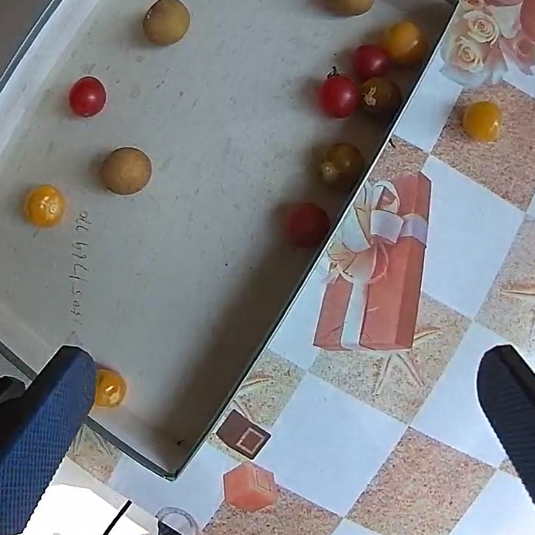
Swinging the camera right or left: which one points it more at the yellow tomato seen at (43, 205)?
left
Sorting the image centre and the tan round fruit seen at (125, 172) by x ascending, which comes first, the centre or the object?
the object
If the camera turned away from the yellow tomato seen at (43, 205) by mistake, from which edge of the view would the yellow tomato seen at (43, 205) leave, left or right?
left
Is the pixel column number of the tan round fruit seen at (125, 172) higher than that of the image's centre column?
no
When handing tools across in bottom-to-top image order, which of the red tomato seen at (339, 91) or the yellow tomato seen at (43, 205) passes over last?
the red tomato
